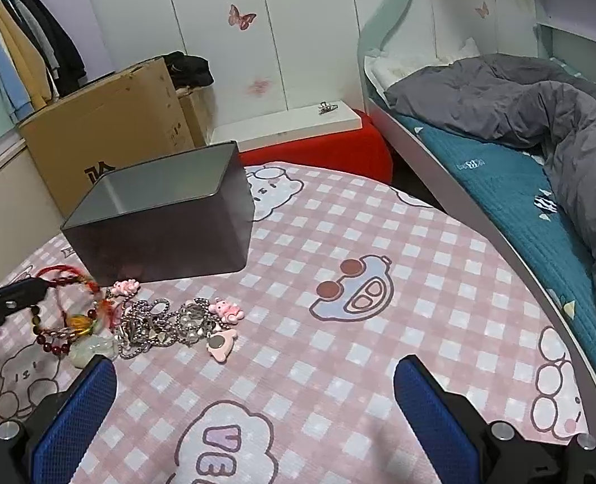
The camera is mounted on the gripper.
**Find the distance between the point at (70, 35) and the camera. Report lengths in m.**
Around 1.086 metres.

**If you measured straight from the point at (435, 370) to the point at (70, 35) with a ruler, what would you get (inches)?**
Around 67.3 inches.

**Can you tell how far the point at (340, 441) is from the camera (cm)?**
Around 15.1 centimetres.

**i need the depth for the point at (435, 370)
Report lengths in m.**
Around 0.173 metres.

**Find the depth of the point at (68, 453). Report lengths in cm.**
Around 6.1 centimetres.

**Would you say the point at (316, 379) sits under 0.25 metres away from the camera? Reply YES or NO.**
YES.

